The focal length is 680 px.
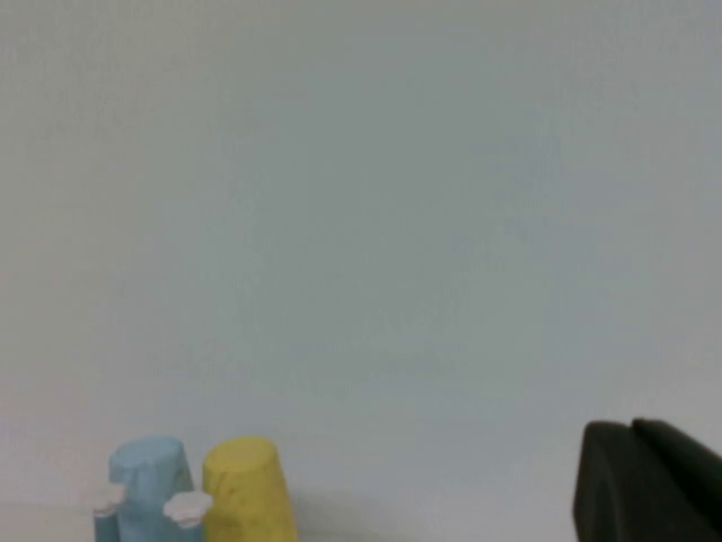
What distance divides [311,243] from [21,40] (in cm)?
26.8

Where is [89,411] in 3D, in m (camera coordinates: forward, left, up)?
(0.602, 0.230, -0.116)

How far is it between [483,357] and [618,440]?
1.307 feet

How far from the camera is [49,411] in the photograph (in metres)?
0.613

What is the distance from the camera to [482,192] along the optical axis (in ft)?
1.510

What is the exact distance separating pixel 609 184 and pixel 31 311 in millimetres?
473

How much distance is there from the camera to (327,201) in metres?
0.492

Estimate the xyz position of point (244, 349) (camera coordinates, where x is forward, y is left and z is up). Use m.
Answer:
(0.546, 0.086, -0.057)

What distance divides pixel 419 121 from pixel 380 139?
1.14 inches

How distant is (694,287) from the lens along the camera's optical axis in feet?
1.466

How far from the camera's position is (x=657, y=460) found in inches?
3.84

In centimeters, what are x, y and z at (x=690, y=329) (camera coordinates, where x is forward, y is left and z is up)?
(45.5, -22.4, -3.3)

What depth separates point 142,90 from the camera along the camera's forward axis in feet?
1.658

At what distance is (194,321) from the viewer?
21.68 inches

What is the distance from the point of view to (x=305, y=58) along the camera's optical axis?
18.33 inches

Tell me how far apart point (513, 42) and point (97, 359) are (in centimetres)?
41.5

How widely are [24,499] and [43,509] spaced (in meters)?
0.045

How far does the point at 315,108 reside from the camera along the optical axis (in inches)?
18.67
